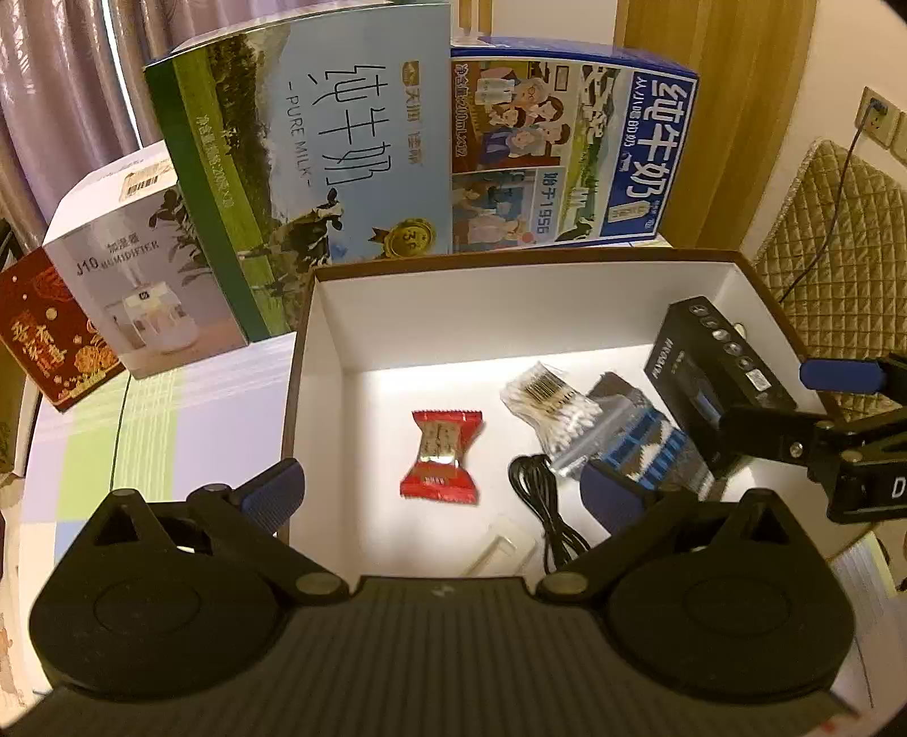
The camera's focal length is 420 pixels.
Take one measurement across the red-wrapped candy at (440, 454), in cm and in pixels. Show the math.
Physical span ≈ 6.4 cm
Edge pixels: (438, 500), (443, 410)
Span in the image = √((443 − 438)² + (500 − 410)²) = 90 px
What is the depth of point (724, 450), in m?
0.255
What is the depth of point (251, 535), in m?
0.073
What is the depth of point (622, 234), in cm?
45.8
